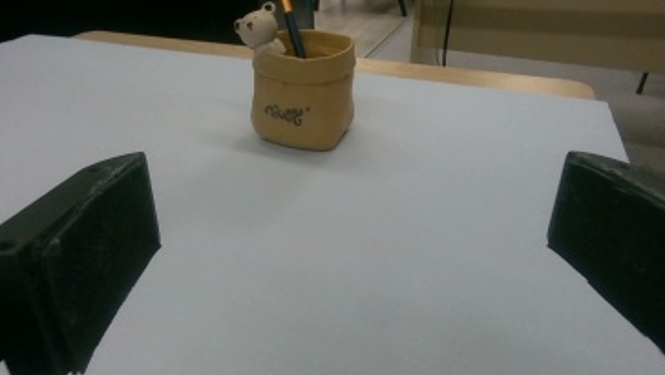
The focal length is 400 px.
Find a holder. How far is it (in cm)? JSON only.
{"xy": [302, 90], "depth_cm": 28.9}
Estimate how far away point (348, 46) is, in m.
0.312
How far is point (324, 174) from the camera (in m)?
0.293
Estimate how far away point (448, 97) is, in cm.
39.2
